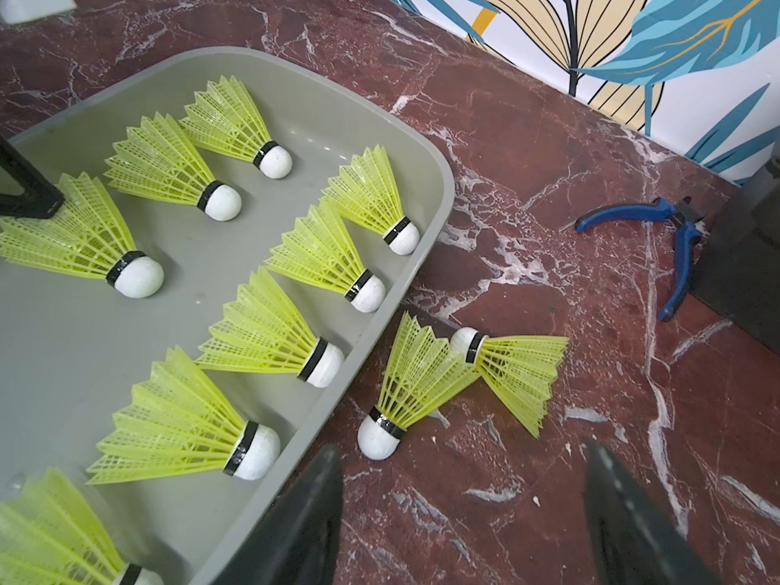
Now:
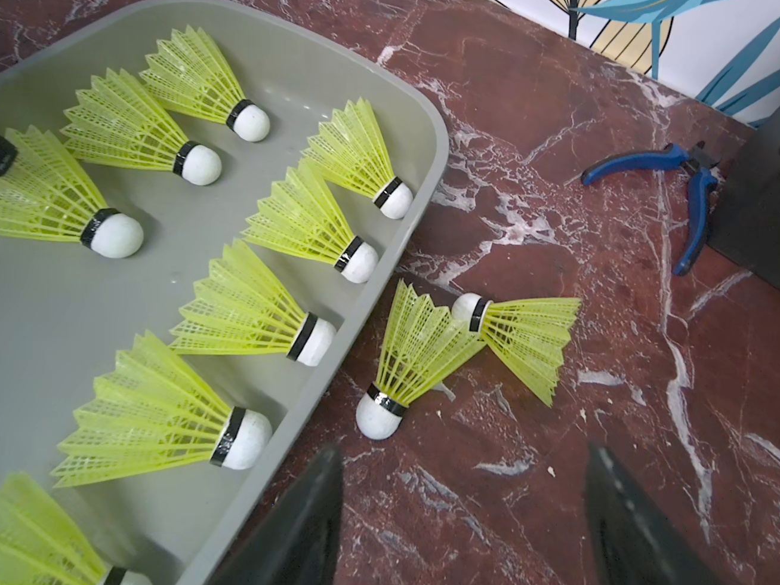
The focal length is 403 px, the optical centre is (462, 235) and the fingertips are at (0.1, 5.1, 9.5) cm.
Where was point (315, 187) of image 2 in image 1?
[332, 223]
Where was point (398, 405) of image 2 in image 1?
[397, 427]
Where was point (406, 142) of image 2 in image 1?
[415, 185]
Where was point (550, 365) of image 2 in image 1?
[538, 398]
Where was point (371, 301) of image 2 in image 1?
[378, 330]
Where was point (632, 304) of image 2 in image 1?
[618, 345]
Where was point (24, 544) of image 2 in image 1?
[58, 533]
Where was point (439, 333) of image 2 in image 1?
[438, 362]
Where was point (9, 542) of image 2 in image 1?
[47, 530]
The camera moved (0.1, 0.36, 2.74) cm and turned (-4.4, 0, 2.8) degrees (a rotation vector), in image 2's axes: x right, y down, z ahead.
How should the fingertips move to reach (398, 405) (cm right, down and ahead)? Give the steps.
In image 1: (397, 427)
Lens distortion: small, but non-square pixels can throw off triangulation
Depth ≈ 22.3 cm
Right of the camera ≈ -3.5 cm
Down from the camera ≈ 8.7 cm
From the fingertips = (right, down, depth) - fingertips = (-3.5, 8.7, 22.3) - (0.1, 5.1, 9.5) = (-3.6, 3.6, 12.8) cm
Is that point where the fingertips would close? no
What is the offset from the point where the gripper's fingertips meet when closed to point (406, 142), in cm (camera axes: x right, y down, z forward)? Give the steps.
In image 1: (415, 185)
Lens distortion: small, but non-square pixels can throw off triangulation
Depth ≈ 31.0 cm
Right of the camera ≈ -4.3 cm
Down from the camera ≈ -6.7 cm
From the fingertips = (right, down, depth) - fingertips = (-4.3, -6.7, 31.0) - (0.1, 5.1, 9.5) = (-4.4, -11.8, 21.5) cm
Is that point where the fingertips would close? no
